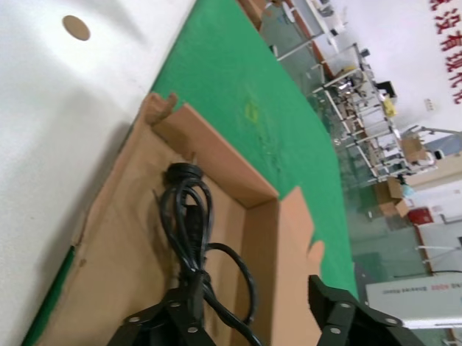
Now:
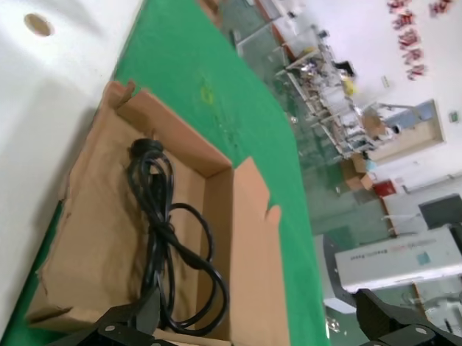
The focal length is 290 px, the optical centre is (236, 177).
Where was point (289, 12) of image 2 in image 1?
[332, 30]
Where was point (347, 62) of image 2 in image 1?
[389, 83]
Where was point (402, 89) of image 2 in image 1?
[447, 113]
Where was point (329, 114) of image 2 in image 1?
[366, 135]
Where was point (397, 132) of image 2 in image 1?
[439, 158]
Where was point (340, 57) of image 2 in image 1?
[379, 77]
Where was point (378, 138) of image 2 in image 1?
[417, 163]
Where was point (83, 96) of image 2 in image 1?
[117, 109]
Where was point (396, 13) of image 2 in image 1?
[445, 34]
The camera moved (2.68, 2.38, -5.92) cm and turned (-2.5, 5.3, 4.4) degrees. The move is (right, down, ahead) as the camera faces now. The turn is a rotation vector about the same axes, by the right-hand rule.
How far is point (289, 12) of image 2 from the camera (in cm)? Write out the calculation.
In image 1: (332, 30)
Lens distortion: small
Without the rotation = (332, 30) rotated by (2.5, -5.3, -4.4) degrees = (293, 12)
Shift in x = 293 − 289 = 4 px, too small to triangulate
Depth by eye ≈ 275.7 cm
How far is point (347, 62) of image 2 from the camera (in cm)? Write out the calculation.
In image 1: (389, 83)
Lens distortion: small
Without the rotation = (389, 83) rotated by (2.5, -5.3, -4.4) degrees = (351, 63)
Shift in x = 351 − 347 = 4 px, too small to triangulate
Depth by eye ≈ 433.0 cm
